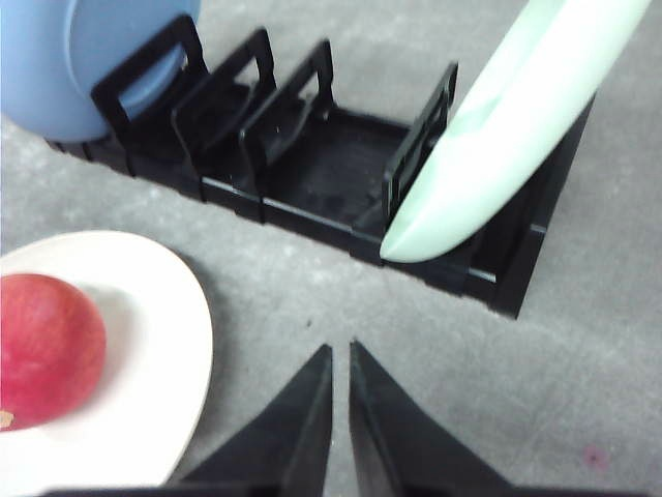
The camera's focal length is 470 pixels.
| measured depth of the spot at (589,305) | 264 mm |
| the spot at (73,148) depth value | 387 mm |
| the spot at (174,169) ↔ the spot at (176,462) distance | 201 mm |
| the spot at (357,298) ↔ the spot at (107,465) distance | 160 mm |
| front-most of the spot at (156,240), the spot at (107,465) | The spot at (107,465) |
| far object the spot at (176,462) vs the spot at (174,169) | The spot at (174,169) |
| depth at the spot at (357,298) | 284 mm |
